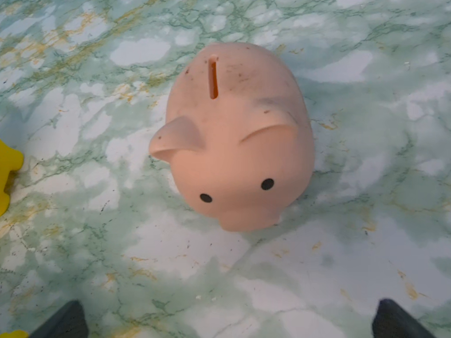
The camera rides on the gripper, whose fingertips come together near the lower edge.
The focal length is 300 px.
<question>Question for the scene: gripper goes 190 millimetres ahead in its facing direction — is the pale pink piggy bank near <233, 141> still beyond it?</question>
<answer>no</answer>
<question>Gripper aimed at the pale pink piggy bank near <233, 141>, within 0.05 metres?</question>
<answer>yes</answer>
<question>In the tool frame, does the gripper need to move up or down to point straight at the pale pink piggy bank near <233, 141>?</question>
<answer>up</answer>
